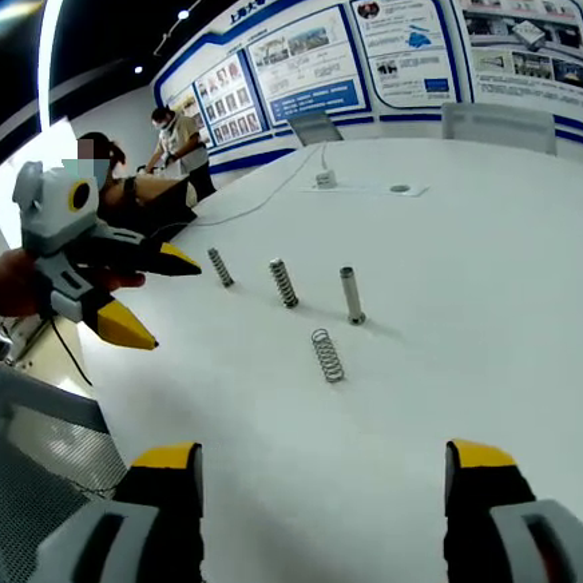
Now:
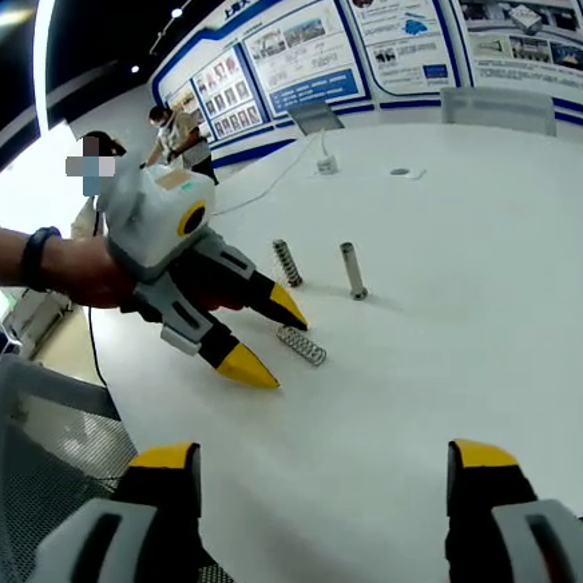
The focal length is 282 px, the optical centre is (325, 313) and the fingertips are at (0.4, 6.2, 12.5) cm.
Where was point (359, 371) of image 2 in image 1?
[356, 392]
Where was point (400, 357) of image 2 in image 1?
[398, 384]
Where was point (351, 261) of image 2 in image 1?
[350, 286]
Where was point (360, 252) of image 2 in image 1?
[359, 276]
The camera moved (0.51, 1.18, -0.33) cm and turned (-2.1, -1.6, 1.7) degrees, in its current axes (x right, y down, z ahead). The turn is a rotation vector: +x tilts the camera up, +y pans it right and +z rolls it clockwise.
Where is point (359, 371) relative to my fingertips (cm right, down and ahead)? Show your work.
Same point in image 1: (356, 392)
Lens distortion: too large to triangulate
Depth ≈ 21.4 cm
Right of the camera = (x − centre x) × depth ÷ focal length = (359 − 325) × 21.4 ÷ 282 = 2.6 cm
Down from the camera = (y − centre y) × depth ÷ focal length = (371 − 313) × 21.4 ÷ 282 = 4.4 cm
Offset = (right, down, depth) − fingertips = (2.6, 4.4, 21.4) − (0.4, 6.2, 12.5) = (2.2, -1.8, 8.9) cm
Would closing now pinch that exact spot? no
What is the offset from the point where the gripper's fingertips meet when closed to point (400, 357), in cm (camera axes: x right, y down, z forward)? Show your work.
Same point in image 1: (398, 384)
Lens distortion: too large to triangulate
Depth ≈ 21.1 cm
Right of the camera ≈ 5.8 cm
Down from the camera ≈ 3.4 cm
Offset = (right, down, depth) − fingertips = (5.8, 3.4, 21.1) − (0.4, 6.2, 12.5) = (5.4, -2.8, 8.6) cm
Would closing now pinch that exact spot? no
